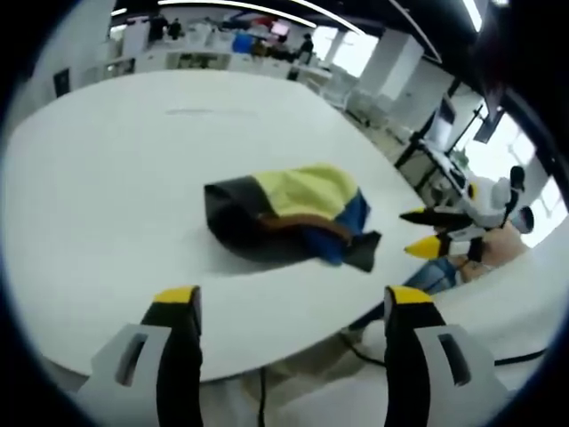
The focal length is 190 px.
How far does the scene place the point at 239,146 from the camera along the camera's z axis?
37.9cm

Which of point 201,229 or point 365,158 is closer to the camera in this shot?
point 201,229

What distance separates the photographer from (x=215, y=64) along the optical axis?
3150 millimetres

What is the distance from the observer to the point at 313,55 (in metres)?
2.613

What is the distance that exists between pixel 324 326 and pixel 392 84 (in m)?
4.495

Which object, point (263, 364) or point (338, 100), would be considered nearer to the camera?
point (263, 364)

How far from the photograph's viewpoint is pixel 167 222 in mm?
218

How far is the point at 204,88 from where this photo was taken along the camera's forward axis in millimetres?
547

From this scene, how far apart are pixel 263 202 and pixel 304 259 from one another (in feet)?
0.323

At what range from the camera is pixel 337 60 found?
4.700m

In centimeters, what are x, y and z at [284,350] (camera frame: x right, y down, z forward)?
(-0.8, 16.1, 17.1)

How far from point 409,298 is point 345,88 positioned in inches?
103.64

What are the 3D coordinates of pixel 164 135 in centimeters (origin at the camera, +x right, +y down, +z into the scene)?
(-27.8, -16.0, 32.1)

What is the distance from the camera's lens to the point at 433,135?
0.609 metres

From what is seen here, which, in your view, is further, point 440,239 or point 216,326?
point 440,239

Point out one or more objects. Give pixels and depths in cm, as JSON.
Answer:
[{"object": "white table", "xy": [132, 160], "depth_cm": 25.1}, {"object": "crumpled garment", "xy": [289, 218], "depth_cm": 26.4}]

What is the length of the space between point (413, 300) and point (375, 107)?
3.694m

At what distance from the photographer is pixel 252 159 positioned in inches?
14.29
